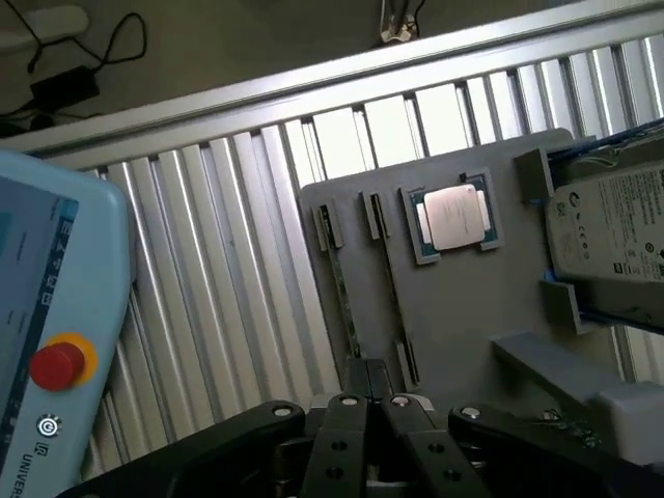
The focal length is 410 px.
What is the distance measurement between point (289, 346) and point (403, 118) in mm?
195

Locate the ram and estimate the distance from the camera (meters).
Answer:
(342, 285), 0.299 meters

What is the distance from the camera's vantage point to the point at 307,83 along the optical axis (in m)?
0.31

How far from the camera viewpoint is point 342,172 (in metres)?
0.31

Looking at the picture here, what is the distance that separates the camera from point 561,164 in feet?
0.87

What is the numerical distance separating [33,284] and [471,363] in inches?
12.56

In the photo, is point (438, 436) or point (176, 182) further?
point (176, 182)

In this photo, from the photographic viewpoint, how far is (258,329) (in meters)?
0.32

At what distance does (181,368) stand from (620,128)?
1.269ft

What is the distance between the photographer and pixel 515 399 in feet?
1.01

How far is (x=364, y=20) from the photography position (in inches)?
44.41

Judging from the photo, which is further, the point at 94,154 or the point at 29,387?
the point at 94,154

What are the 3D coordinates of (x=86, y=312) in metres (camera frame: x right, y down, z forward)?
(-0.168, 0.041, 0.278)

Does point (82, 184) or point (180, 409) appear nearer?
point (82, 184)

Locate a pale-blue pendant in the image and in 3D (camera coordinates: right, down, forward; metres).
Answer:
(51, 312), at (-0.193, 0.041, 0.279)

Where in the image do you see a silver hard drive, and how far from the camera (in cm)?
(612, 228), 22.9 cm

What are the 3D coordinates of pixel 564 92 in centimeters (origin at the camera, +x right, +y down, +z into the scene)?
(17.9, -12.3, 30.9)

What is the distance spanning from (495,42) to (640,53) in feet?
0.36

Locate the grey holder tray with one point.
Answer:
[467, 312]

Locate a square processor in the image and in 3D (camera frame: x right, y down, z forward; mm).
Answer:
(454, 218), at (88, -25, 289)

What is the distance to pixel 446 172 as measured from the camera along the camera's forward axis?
30.3cm

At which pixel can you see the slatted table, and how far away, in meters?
[228, 259], 0.319 meters

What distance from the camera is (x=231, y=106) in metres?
0.32
